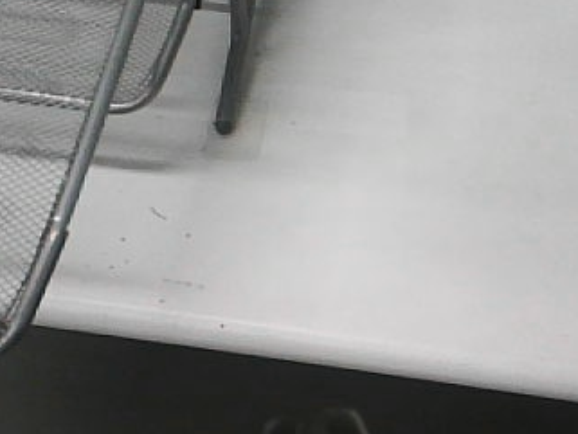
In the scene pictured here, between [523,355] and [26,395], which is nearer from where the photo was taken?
[523,355]

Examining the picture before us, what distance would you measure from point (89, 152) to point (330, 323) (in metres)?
0.151

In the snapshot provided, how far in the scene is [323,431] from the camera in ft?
0.350

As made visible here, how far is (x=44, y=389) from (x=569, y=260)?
87.7 centimetres

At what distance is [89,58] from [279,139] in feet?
0.393

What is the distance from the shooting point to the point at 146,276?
43.2 cm

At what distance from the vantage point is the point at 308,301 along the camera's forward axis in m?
0.421

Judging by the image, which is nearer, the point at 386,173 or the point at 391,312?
the point at 391,312

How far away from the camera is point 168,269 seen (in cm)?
43.3

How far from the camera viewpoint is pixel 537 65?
19.31 inches

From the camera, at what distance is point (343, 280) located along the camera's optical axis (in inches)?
16.78

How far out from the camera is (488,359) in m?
0.401

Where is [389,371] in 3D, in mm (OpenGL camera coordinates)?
(47, -72, -410)

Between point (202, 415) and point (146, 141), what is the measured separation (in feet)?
2.312

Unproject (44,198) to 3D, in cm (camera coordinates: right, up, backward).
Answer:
(-12.5, 0.9, -45.8)

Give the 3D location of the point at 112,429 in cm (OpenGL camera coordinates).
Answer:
(-22.2, -26.7, -111.4)

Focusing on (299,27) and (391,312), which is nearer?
(391,312)

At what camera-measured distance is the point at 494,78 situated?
1.599ft

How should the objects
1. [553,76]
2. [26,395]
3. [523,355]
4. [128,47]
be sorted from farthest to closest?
[26,395]
[553,76]
[523,355]
[128,47]

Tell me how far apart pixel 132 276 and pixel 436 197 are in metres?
0.157

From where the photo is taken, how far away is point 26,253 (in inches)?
17.41

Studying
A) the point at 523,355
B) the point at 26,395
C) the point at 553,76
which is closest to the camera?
the point at 523,355
